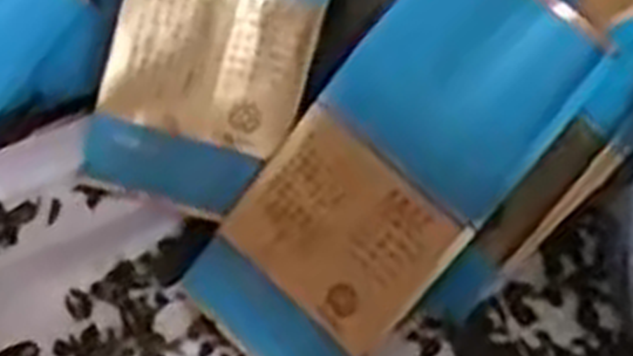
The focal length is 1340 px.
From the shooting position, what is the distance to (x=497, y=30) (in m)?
0.355

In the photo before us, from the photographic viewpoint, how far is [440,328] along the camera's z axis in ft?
1.286

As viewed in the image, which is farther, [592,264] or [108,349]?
[592,264]

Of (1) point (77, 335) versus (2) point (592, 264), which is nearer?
(1) point (77, 335)

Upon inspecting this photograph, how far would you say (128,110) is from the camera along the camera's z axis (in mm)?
375

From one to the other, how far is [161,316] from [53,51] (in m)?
0.084

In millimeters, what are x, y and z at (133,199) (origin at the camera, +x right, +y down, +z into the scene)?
(-52, 6, 382)

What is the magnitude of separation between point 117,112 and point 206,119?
25 millimetres

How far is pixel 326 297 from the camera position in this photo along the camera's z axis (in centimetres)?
37.3

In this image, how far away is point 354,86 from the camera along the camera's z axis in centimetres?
36.7

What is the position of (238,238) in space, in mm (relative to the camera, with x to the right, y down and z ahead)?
(-22, 17, 379)

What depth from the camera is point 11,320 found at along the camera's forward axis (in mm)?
371

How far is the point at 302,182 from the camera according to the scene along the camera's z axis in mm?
372

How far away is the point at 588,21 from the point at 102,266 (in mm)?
152

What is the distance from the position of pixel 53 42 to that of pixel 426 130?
0.113 m

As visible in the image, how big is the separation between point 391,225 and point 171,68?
0.075m

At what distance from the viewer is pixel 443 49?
1.179 feet

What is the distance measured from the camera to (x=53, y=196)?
378mm

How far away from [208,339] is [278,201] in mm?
45

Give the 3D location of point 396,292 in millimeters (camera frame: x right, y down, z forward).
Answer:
(21, 31, 364)
